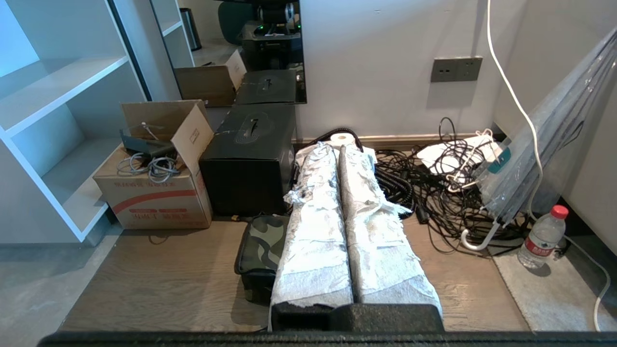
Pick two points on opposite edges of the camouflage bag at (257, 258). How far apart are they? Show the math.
Actual span ≈ 22.9 cm
Edges: (247, 300), (269, 215)
Span in the image = √((269 − 247)² + (300 − 215)²) = 88 px
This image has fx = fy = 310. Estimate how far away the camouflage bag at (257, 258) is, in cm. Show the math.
Distance = focal length × actual span / span in the image = 310 × 22.9 / 88 = 80.7 cm
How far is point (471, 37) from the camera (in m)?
1.08
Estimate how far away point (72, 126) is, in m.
1.26
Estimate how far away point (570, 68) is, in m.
0.84
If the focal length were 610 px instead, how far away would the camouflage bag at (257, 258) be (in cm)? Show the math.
Distance = focal length × actual span / span in the image = 610 × 22.9 / 88 = 158.7 cm
